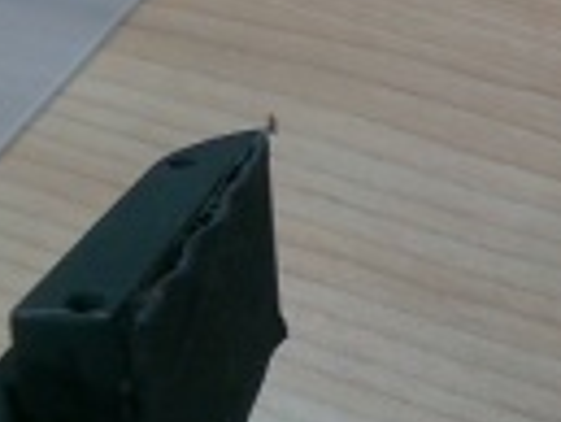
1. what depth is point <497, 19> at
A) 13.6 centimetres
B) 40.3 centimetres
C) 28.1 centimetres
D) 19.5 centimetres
D) 19.5 centimetres
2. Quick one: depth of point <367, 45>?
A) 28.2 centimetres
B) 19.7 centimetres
B) 19.7 centimetres
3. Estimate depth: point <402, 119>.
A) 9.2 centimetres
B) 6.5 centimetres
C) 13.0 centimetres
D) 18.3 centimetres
D) 18.3 centimetres
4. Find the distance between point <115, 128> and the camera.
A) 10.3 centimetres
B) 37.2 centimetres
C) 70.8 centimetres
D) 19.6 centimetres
D) 19.6 centimetres
